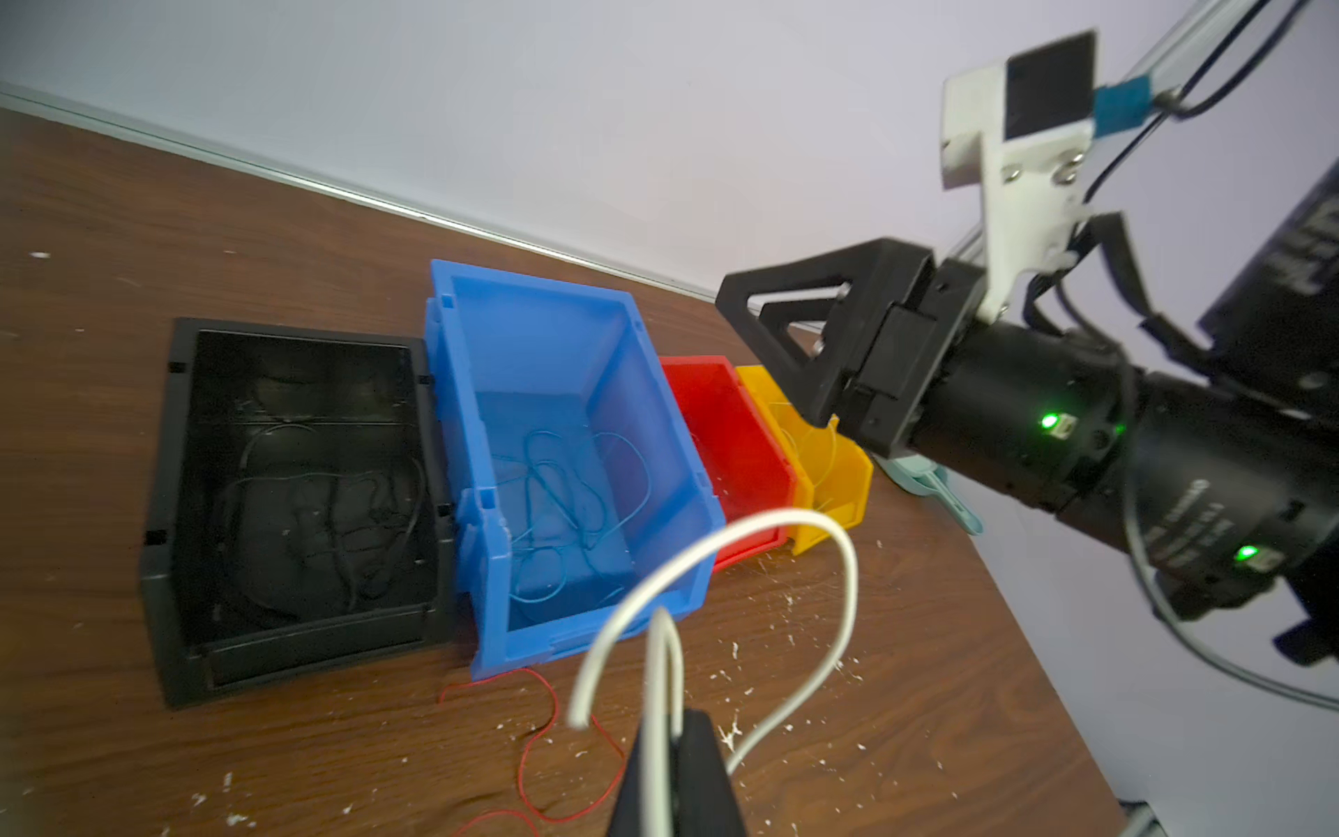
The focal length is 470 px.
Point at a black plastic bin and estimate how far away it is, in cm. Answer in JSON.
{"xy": [300, 550], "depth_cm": 28.6}
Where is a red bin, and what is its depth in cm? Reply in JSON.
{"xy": [750, 472], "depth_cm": 46.8}
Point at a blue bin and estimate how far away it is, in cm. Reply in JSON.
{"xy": [555, 396], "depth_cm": 44.4}
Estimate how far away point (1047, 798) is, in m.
0.49
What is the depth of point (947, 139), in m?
0.18
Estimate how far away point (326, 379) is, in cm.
30.9
